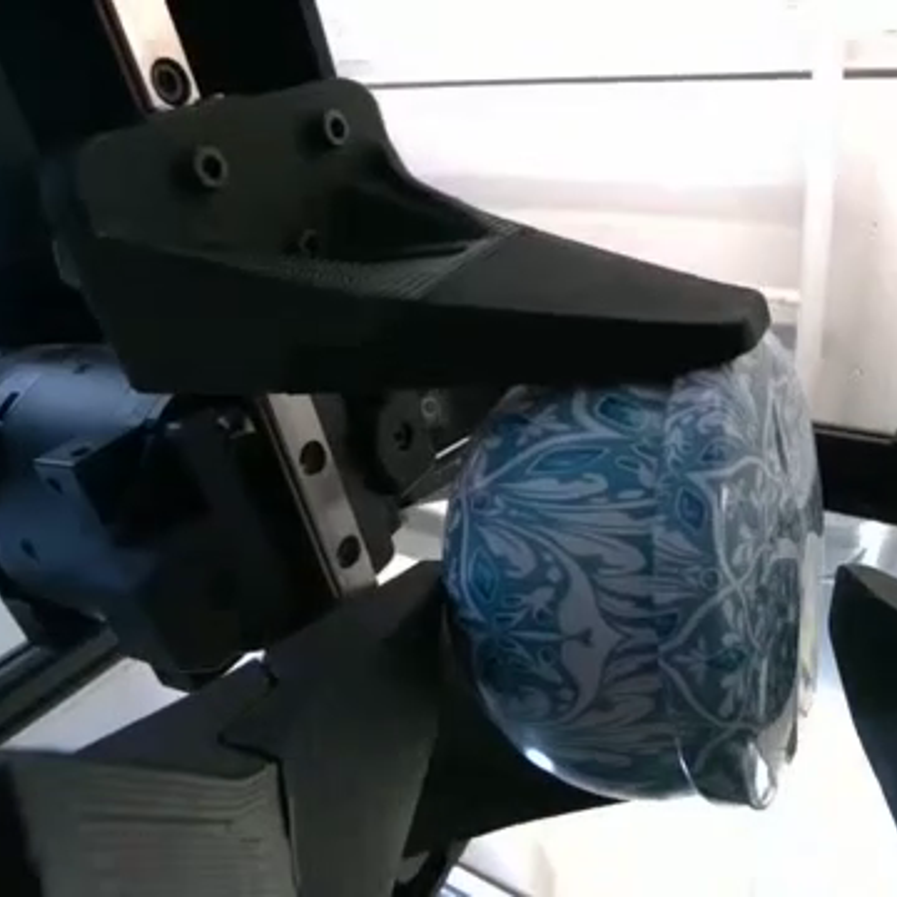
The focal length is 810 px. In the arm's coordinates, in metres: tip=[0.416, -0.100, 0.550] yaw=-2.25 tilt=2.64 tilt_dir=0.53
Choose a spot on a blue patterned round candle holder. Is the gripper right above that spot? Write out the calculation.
Blue patterned round candle holder: pixel (634, 549)
Where the gripper would land: (567, 704)
Gap right in the picture ≈ 0.004 m
Gap up in the picture ≈ -0.018 m, ignoring height (the point only appears above the landing spot because of the viewpoint)
Picture right, in the arm's axes = (cos(yaw), sin(yaw)) = (cos(-2.25), sin(-2.25)) = (-0.628, -0.778)
Picture up, in the arm's axes = (-sin(yaw), cos(yaw)) = (0.778, -0.628)
Move = gap right · picture right + gap up · picture up = 0.004 · (-0.628, -0.778) + (-0.018) · (0.778, -0.628) = (-0.017, 0.008) m
Goal = tip + move = (0.416, -0.100) + (-0.017, 0.008) = (0.399, -0.092) m
Length of the move = √((-0.017)² + 0.008²) = 0.019 m
Lined up (within 0.02 m)? 0.019 < 0.02, so yes
